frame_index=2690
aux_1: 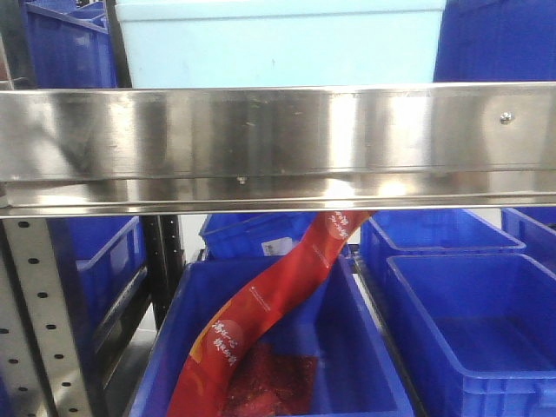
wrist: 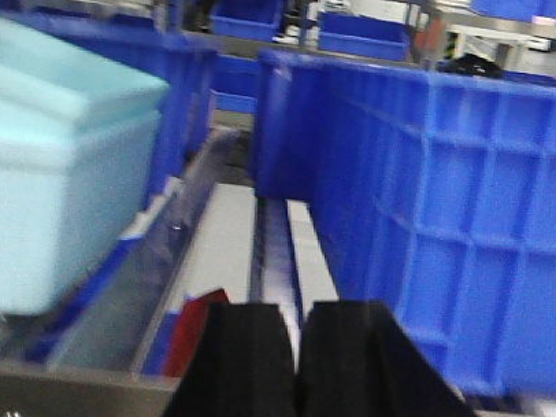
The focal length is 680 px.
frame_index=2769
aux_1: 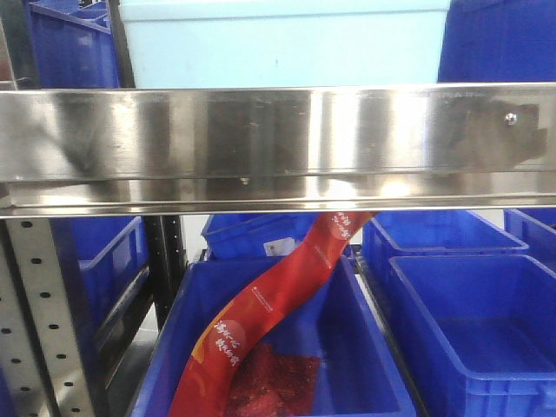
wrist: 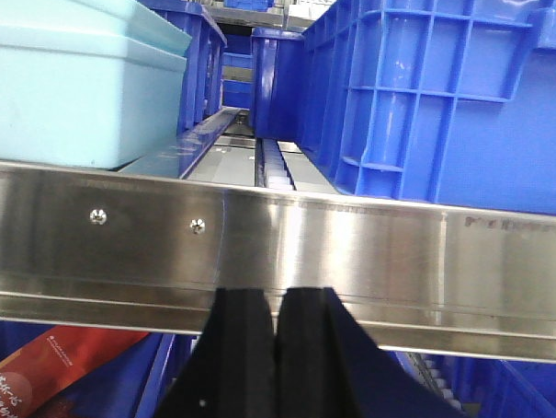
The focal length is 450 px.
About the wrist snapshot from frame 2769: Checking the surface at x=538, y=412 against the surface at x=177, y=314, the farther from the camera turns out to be the surface at x=538, y=412.
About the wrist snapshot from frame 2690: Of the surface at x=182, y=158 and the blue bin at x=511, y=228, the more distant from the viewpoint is the surface at x=182, y=158.
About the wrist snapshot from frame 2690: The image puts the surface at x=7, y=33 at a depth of 58 cm.
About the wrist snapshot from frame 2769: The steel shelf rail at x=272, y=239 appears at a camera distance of 26 cm.
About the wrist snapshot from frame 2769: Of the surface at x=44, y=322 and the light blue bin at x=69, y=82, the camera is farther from the light blue bin at x=69, y=82.
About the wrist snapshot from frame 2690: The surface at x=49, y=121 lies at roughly 35 cm from the camera.
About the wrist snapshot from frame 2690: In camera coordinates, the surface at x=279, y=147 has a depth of 77 cm.
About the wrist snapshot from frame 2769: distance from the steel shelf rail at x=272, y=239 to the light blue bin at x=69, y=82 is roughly 19 cm
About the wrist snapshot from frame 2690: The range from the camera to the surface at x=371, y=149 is 43 cm.
